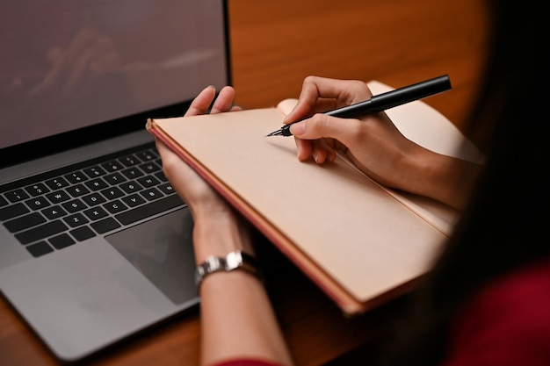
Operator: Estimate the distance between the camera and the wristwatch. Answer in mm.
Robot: Estimated at 671 mm.
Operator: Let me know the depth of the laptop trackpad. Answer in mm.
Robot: 703 mm, roughly.
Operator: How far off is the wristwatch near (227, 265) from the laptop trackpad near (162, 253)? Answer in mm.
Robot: They're about 60 mm apart.
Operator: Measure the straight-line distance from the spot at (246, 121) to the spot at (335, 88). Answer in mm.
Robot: Around 81 mm.
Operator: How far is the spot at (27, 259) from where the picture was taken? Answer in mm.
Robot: Its depth is about 692 mm.
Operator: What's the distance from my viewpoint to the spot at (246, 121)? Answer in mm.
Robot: It's 777 mm away.
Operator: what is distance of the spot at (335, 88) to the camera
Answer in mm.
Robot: The spot at (335, 88) sits about 792 mm away.
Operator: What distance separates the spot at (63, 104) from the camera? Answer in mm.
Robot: 825 mm or so.
